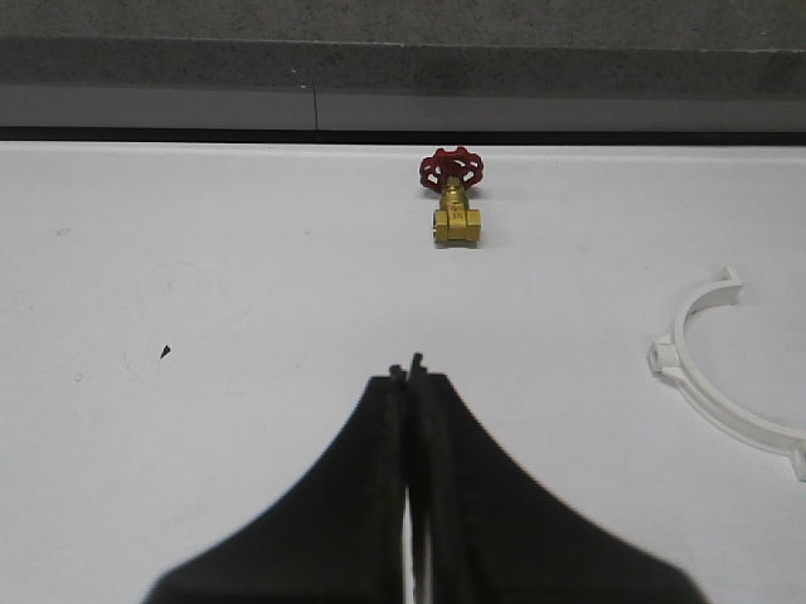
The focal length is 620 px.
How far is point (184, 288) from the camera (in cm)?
43.6
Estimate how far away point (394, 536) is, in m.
0.071
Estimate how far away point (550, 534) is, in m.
0.067
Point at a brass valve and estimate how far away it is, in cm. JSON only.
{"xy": [448, 173], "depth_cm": 49.2}
